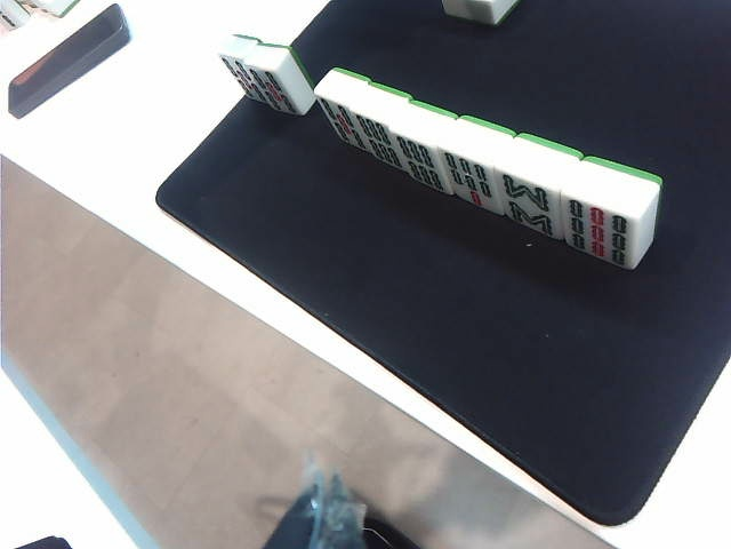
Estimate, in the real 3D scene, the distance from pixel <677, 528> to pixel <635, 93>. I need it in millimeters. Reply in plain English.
About 211 millimeters.
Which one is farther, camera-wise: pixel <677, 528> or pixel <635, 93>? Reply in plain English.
pixel <635, 93>
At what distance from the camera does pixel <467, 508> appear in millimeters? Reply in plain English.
Somewhere near 802 millimeters.
